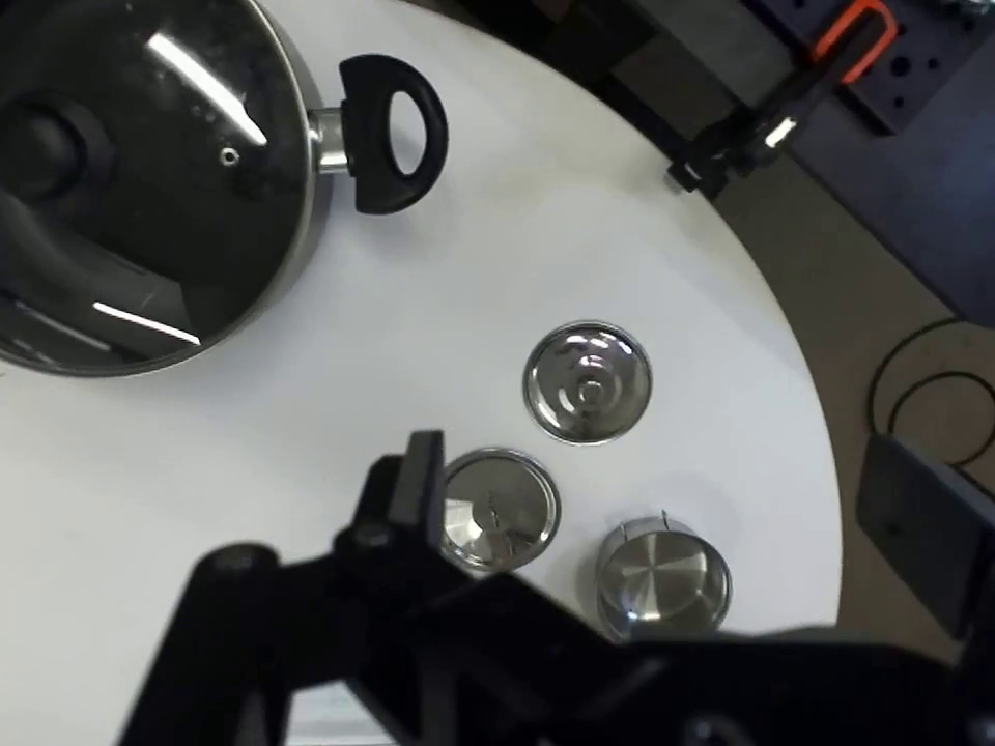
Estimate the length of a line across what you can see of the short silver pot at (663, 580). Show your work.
Real size ~ 9.7 cm
Edge pixels: (595, 580), (728, 568)
Apparent size = sqrt((728 - 595)**2 + (580 - 568)**2) = 134 px
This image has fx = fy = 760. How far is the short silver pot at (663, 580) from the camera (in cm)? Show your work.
Distance from the camera = focal length * real size / apparent size = 760 * 9.7 / 134 = 55.0 cm
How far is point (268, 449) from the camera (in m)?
0.564
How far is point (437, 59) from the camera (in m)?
0.511
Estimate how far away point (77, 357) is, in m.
0.481
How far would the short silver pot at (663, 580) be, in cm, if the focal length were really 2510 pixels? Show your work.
Distance from the camera = focal length * real size / apparent size = 2510 * 9.7 / 134 = 181.7 cm
